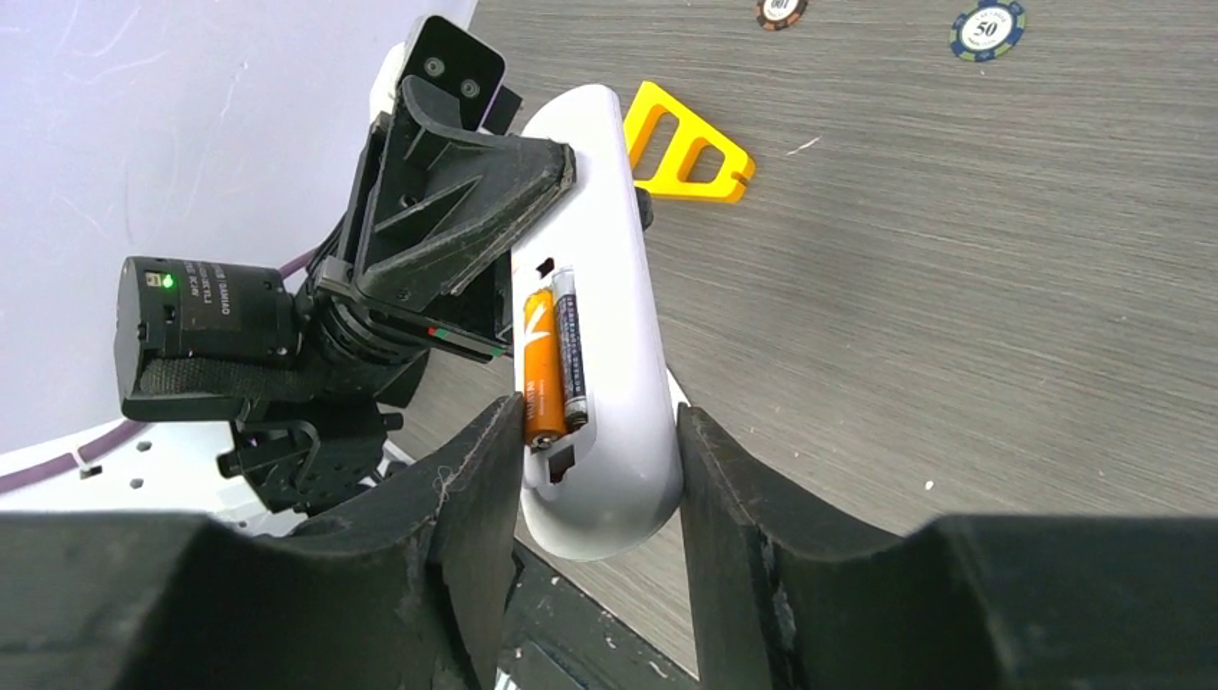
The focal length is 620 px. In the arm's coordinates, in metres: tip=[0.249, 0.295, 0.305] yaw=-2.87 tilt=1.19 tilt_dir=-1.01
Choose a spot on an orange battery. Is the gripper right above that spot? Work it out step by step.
Orange battery: at (543, 360)
Where the gripper would land: (599, 417)
Error right in the picture ≈ -0.013 m
Error up in the picture ≈ 0.014 m
Picture right, in the arm's axes = (cos(yaw), sin(yaw)) = (cos(-2.87), sin(-2.87)) = (-0.963, -0.268)
Picture up, in the arm's axes = (-sin(yaw), cos(yaw)) = (0.268, -0.963)
Move = error right × picture right + error up × picture up = -0.013 × (-0.963, -0.268) + 0.014 × (0.268, -0.963) = (0.016, -0.010) m
Target = tip + move = (0.249, 0.295) + (0.016, -0.010) = (0.265, 0.285) m
Length of the move = √(0.016² + (-0.010)²) = 0.019 m
Lined up (within 0.02 m)? 0.019 < 0.02, so yes
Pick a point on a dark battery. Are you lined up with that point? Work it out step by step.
Dark battery: at (565, 276)
Where the gripper would land: (599, 417)
Error right in the picture ≈ -0.011 m
Error up in the picture ≈ 0.037 m
Picture right, in the arm's axes = (cos(yaw), sin(yaw)) = (cos(-2.87), sin(-2.87)) = (-0.963, -0.268)
Picture up, in the arm's axes = (-sin(yaw), cos(yaw)) = (0.268, -0.963)
Move = error right × picture right + error up × picture up = -0.011 × (-0.963, -0.268) + 0.037 × (0.268, -0.963) = (0.021, -0.033) m
Target = tip + move = (0.249, 0.295) + (0.021, -0.033) = (0.270, 0.262) m
Length of the move = √(0.021² + (-0.033)²) = 0.039 m
Lined up (within 0.02 m)? 0.039 ≥ 0.02, so no
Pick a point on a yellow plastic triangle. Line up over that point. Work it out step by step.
Yellow plastic triangle: at (670, 186)
Where the gripper would land: (599, 417)
Error right in the picture ≈ -0.132 m (measured in the arm's xy plane; from this camera angle, the point appears right of the landing spot)
Error up in the picture ≈ 0.208 m
Picture right, in the arm's axes = (cos(yaw), sin(yaw)) = (cos(-2.87), sin(-2.87)) = (-0.963, -0.268)
Picture up, in the arm's axes = (-sin(yaw), cos(yaw)) = (0.268, -0.963)
Move = error right × picture right + error up × picture up = -0.132 × (-0.963, -0.268) + 0.208 × (0.268, -0.963) = (0.183, -0.165) m
Target = tip + move = (0.249, 0.295) + (0.183, -0.165) = (0.432, 0.130) m
Length of the move = √(0.183² + (-0.165)²) = 0.246 m
Lined up to begin with (within 0.02 m)? 0.246 ≥ 0.02, so no
